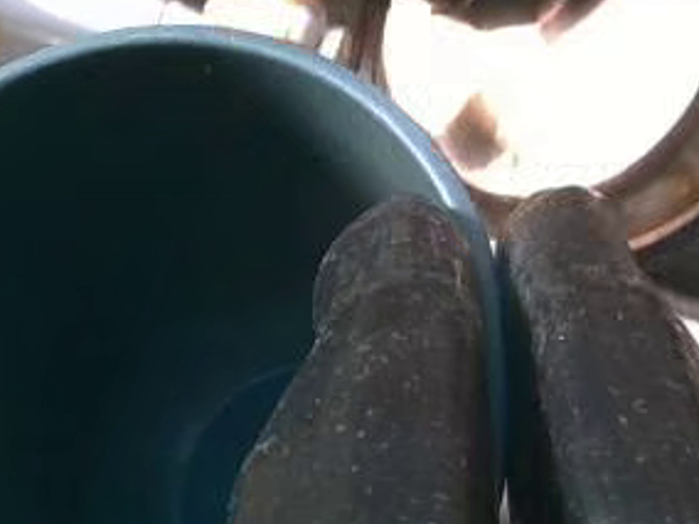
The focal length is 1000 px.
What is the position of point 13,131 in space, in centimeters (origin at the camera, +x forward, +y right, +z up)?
(12.0, -4.0, 1.6)

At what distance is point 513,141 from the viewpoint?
23.64 inches

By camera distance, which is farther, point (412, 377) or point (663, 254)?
point (663, 254)

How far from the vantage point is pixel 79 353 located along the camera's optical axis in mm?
154

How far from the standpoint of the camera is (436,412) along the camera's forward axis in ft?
0.209

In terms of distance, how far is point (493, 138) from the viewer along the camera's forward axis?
60.7 centimetres

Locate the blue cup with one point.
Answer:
(50, 426)

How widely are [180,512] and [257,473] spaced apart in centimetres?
10.6

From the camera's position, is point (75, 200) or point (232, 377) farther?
point (232, 377)

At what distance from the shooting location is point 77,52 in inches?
4.36

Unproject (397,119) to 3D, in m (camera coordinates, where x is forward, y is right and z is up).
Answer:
(0.104, 0.005, 0.015)

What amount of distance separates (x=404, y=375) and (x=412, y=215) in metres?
0.024

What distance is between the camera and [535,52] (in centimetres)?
59.0

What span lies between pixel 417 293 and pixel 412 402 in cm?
1.2

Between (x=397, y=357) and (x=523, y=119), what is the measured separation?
548 millimetres

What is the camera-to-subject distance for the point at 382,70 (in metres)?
0.628

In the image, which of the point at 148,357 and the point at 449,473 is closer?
the point at 449,473

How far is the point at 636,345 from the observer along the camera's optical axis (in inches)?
2.75
